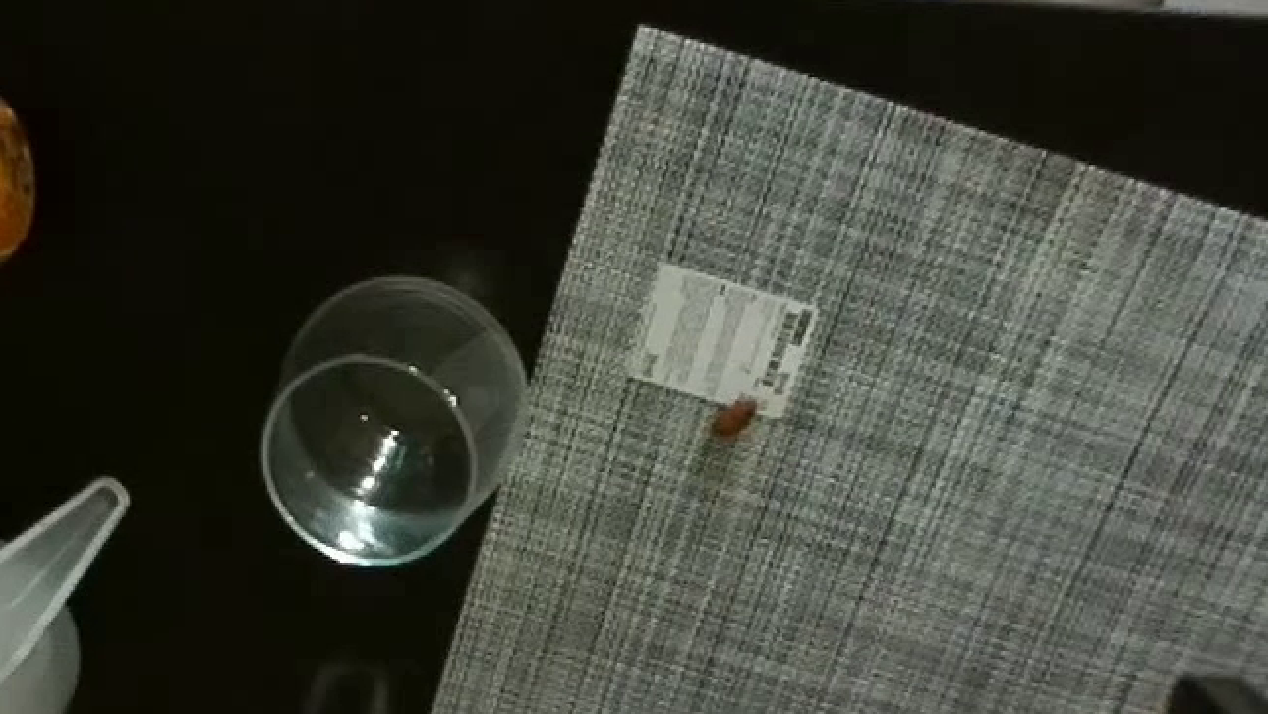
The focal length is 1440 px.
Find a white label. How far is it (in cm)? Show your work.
Pixel: (724, 331)
Edge pixels: (644, 318), (802, 365)
Size in pixels = √((802 - 644)² + (365 - 318)²) = 165 px
Real size ≈ 6.2 cm
Distance from the camera = focal length · real size / size in pixels = 1440 · 6.2 / 165 = 54.1 cm
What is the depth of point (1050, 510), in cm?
55.5
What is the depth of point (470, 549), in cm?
59.2
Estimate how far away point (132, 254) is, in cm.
56.2
